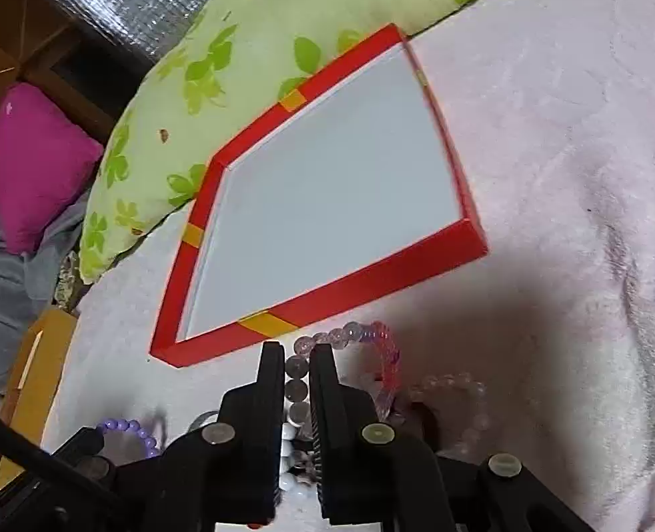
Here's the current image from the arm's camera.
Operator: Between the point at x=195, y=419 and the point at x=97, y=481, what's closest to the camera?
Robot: The point at x=97, y=481
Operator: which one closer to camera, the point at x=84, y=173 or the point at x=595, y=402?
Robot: The point at x=595, y=402
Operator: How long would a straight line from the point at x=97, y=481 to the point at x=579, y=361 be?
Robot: 16.7 centimetres
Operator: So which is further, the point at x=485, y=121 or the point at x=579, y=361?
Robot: The point at x=485, y=121
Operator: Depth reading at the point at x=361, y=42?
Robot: 35.7 centimetres
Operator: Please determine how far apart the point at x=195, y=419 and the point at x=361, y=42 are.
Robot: 36.5 centimetres
